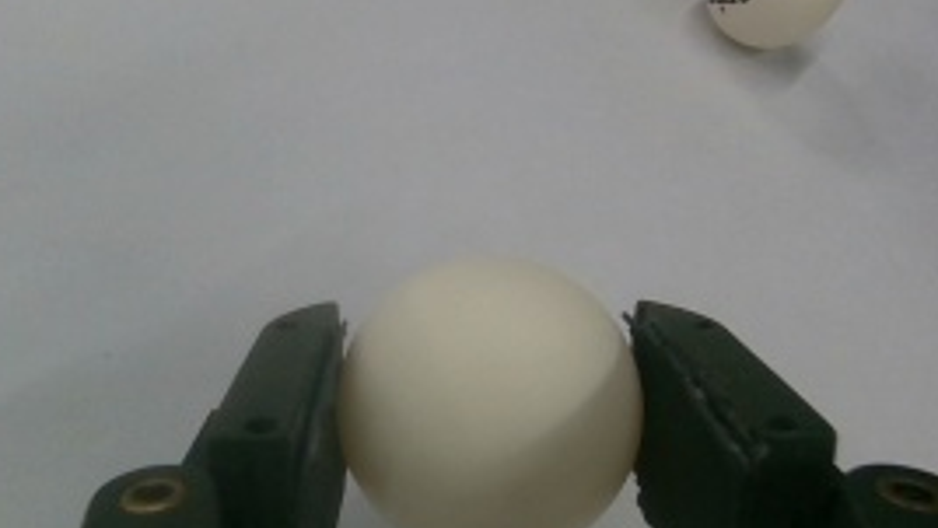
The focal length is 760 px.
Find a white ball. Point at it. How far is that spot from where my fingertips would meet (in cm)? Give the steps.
Where the fingertips would meet: pixel (478, 368), depth ≈ 11.4 cm
White ball: pixel (488, 407), depth ≈ 8.4 cm
Forward = object depth - fingertip depth = 8.4 - 11.4 = -3.0 cm
Right of the fingertips ≈ -0.1 cm
Down from the fingertips ≈ 0.2 cm
Straight-line distance = √(forward² + right² + down²) = √((-3.0)² + (-0.1)² + 0.2²) = 3.0 cm
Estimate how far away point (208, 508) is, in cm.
6.6
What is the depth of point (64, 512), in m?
0.131
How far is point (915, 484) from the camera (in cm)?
6.8
